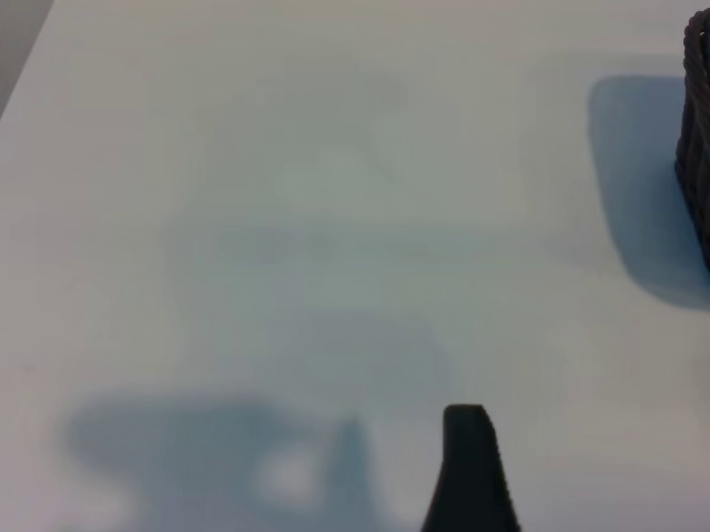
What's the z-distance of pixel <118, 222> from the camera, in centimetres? around 33.1 centimetres
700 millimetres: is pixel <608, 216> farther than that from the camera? no
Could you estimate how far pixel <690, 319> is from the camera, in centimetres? around 30.8 centimetres
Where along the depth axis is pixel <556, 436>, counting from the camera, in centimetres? around 27.3 centimetres
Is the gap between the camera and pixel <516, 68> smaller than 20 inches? yes
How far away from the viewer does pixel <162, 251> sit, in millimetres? around 322 millimetres
